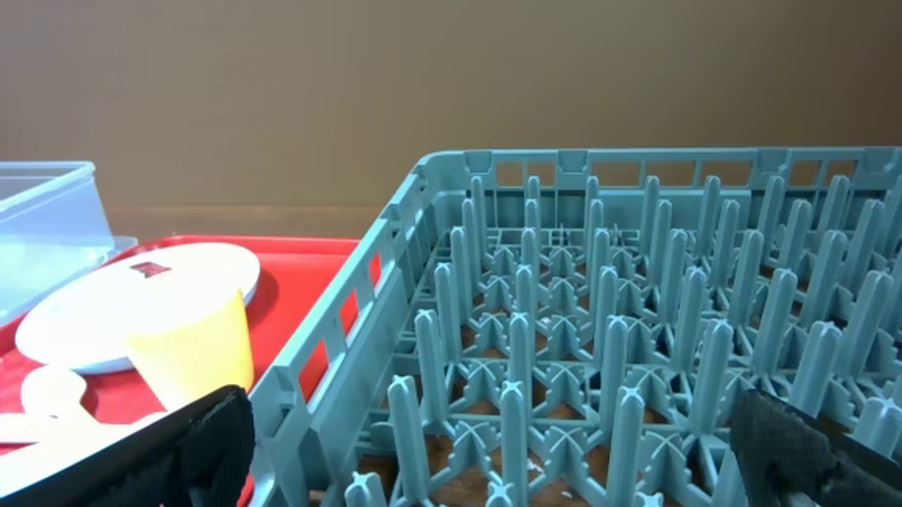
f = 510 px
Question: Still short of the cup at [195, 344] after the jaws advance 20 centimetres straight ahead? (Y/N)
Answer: N.

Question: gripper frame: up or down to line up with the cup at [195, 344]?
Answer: Move the gripper down.

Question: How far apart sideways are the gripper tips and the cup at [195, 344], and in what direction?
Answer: Probably 0.181 metres to the left.

